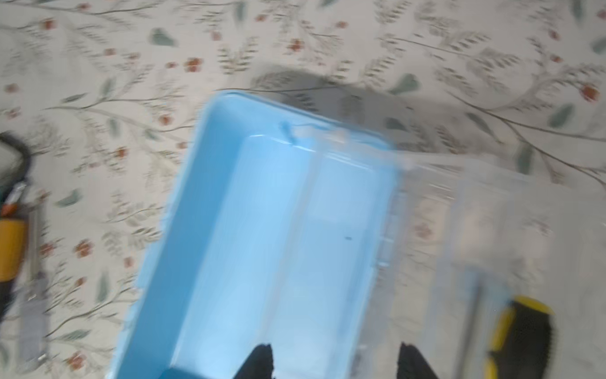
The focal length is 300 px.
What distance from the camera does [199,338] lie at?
0.925ft

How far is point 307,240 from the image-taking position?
0.914 feet

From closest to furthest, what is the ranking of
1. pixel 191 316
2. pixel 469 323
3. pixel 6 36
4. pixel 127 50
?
pixel 469 323, pixel 191 316, pixel 127 50, pixel 6 36

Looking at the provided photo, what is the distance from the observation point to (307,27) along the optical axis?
31.0 cm

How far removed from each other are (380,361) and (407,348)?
0.194 meters

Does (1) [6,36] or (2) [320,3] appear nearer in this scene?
(2) [320,3]

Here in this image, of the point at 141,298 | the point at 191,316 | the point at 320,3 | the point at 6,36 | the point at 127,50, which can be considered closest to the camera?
the point at 141,298

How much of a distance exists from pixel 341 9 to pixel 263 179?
0.183 m

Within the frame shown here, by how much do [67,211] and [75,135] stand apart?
0.073 m

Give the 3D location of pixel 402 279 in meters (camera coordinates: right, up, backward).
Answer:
(0.091, -0.076, -0.261)

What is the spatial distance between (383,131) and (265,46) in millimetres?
146

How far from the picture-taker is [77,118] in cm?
33.8

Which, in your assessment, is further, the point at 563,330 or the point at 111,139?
the point at 111,139

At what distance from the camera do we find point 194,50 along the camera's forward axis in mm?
327

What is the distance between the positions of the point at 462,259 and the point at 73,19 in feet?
1.520

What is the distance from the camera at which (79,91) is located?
342mm

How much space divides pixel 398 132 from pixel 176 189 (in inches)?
7.75

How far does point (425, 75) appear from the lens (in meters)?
0.283

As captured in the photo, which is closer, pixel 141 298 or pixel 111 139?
pixel 141 298

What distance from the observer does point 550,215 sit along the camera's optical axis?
0.247 m

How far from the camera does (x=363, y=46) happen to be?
29.7cm

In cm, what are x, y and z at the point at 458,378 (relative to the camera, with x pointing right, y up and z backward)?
(13.5, -15.3, -24.3)

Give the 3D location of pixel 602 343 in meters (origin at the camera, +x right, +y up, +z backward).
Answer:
(0.256, -0.123, -0.226)
